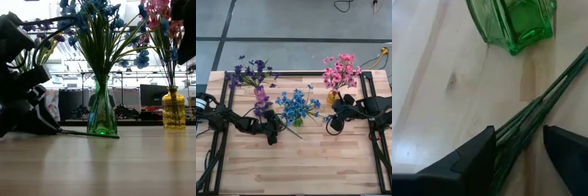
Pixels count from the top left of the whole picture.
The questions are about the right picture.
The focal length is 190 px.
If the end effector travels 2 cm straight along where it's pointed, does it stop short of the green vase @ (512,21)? Yep.
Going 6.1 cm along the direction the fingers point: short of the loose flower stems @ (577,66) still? Nope.
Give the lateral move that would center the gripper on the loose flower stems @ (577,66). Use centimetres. Roughly 3.1 cm right.
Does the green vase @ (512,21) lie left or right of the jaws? Easy: left.
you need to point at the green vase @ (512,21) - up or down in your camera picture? Head up to aim at the green vase @ (512,21).
